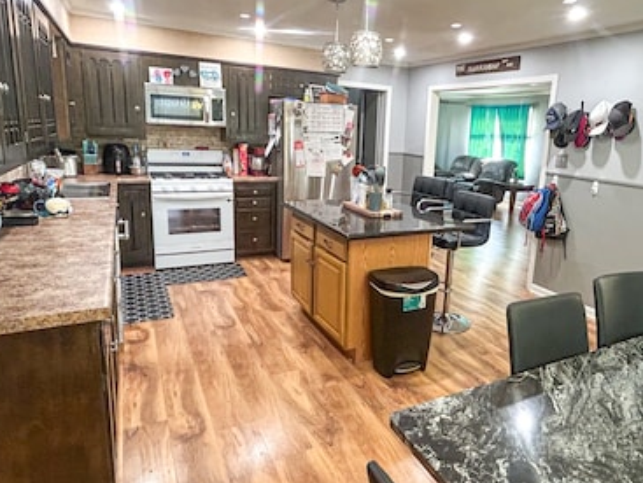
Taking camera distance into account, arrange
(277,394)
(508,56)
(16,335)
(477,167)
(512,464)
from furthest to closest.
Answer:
(477,167), (508,56), (277,394), (16,335), (512,464)

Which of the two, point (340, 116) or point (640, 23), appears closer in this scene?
point (640, 23)

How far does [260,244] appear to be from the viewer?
527cm

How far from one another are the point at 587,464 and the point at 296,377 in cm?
208

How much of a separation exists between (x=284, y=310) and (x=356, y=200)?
44.4 inches

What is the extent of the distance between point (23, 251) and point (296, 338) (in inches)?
68.7

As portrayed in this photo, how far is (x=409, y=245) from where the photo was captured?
297 centimetres

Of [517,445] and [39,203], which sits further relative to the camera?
[39,203]

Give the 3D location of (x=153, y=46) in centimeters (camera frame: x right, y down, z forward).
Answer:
(-166, -203, 485)

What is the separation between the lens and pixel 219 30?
4.81 metres

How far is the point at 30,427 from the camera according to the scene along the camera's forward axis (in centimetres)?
161

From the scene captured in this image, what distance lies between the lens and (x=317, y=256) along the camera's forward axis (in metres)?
3.22

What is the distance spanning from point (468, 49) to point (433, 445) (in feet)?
16.0

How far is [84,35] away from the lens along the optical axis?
4.66 meters

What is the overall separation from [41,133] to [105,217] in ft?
1.93

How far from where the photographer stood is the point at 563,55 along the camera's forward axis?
12.6 feet

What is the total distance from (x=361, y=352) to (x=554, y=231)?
7.38 ft

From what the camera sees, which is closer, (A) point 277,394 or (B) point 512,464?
(B) point 512,464

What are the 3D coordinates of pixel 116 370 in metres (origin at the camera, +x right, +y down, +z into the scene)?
(-1.07, 0.69, 2.68)

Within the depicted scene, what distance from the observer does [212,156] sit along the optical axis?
5.40 m

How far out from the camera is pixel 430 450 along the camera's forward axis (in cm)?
103

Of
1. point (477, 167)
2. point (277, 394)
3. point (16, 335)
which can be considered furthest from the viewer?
point (477, 167)

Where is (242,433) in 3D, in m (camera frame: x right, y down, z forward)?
(-0.36, 0.96, 2.40)
